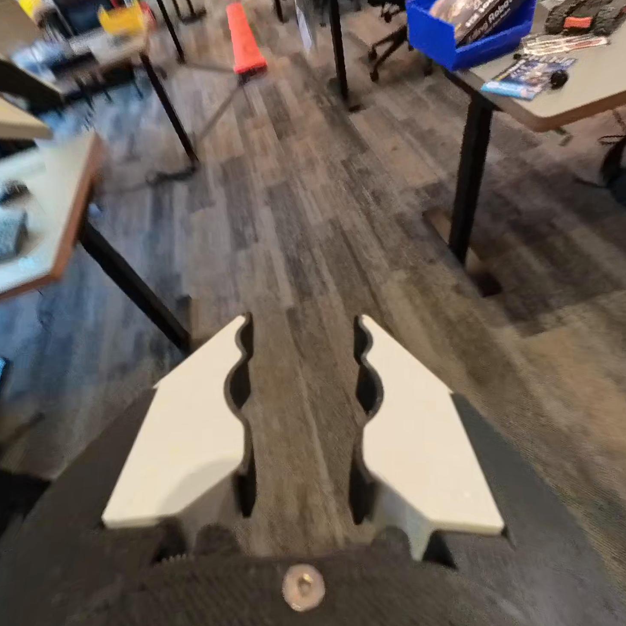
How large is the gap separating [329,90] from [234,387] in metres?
3.270

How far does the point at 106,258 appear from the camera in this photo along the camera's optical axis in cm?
116.4

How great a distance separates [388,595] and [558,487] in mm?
1219

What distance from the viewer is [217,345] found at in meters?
0.109

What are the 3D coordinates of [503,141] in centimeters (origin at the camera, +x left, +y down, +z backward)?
(-101.7, -89.2, -199.4)

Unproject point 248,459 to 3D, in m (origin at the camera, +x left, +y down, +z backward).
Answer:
(0.014, 0.032, -0.070)

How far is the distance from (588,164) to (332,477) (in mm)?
1851

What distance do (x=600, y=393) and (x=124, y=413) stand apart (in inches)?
55.02

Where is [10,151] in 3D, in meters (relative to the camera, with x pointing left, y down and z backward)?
(2.115, -1.101, -2.511)

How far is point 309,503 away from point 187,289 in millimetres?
1239

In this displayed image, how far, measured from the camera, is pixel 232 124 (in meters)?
2.901

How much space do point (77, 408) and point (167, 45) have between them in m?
5.005

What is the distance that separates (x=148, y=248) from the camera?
2.130m

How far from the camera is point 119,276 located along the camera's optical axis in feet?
4.001

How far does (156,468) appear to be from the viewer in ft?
0.221

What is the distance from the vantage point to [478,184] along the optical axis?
4.272ft

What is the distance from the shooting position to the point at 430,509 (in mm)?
61

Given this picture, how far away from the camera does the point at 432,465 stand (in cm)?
7.0
